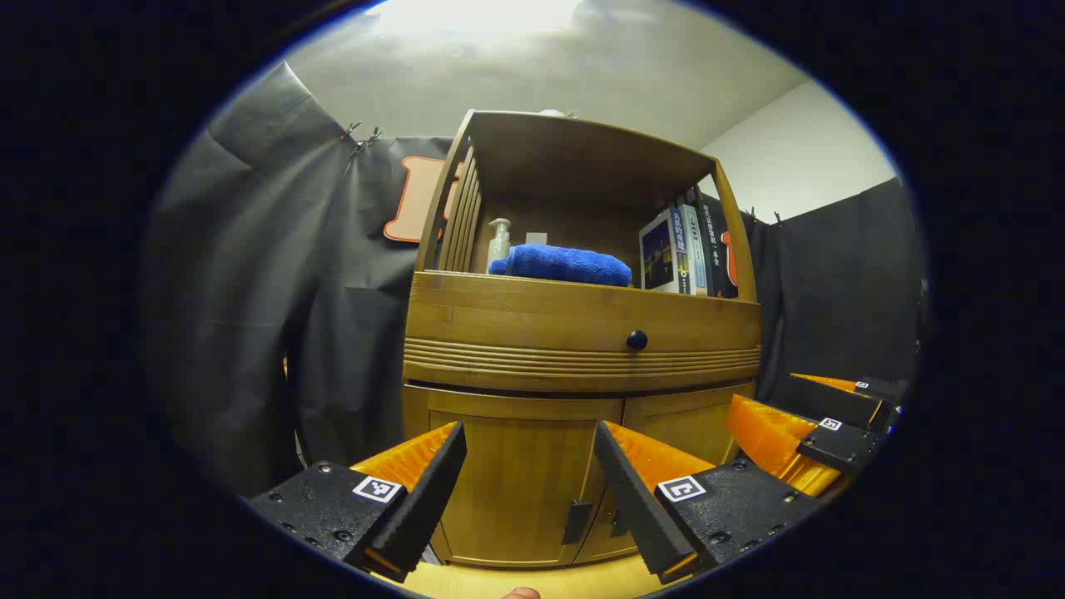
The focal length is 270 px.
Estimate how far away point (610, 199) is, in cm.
69.3
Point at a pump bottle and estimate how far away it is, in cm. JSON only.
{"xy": [498, 243], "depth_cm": 55.8}
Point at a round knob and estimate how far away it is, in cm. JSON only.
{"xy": [636, 339], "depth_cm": 28.8}
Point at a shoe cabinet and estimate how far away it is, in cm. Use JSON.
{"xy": [574, 333], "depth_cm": 29.4}
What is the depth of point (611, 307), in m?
0.300
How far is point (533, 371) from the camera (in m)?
0.285
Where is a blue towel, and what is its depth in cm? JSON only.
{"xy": [562, 264], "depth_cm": 33.8}
